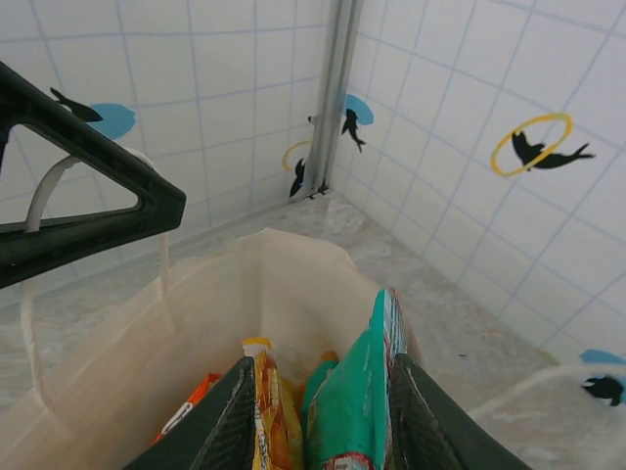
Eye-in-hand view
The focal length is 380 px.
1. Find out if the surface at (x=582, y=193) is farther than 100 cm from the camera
No
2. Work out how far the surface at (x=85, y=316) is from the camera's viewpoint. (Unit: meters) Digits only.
0.481
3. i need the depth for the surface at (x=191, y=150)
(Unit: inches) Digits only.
22.5
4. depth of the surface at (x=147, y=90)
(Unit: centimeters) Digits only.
47.9
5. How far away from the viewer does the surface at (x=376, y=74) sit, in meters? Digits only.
0.603
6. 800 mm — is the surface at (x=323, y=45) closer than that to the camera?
Yes
